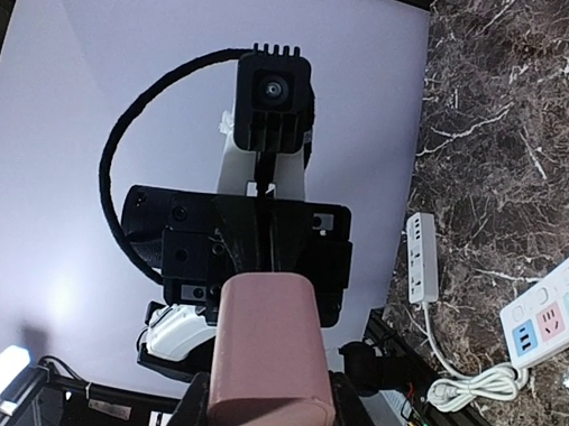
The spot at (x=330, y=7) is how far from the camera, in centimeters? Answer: Depth: 74.7 cm.
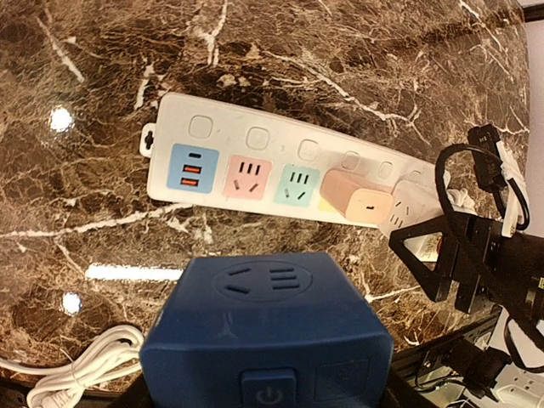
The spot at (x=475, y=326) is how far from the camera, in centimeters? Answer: Depth: 46.8 cm.
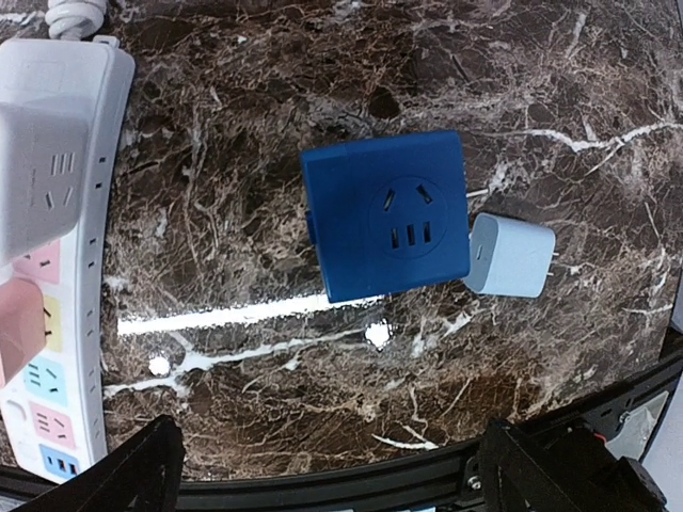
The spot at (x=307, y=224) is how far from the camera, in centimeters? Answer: Depth: 19.2 cm.
